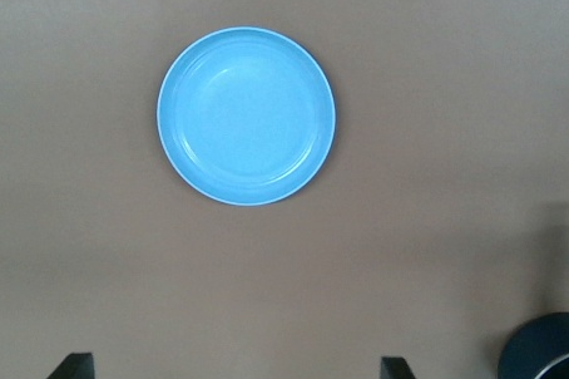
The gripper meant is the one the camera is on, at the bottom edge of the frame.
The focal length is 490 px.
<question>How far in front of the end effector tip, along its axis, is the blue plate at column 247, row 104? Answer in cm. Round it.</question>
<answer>approx. 40 cm</answer>
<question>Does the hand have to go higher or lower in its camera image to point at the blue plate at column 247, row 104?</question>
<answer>up</answer>
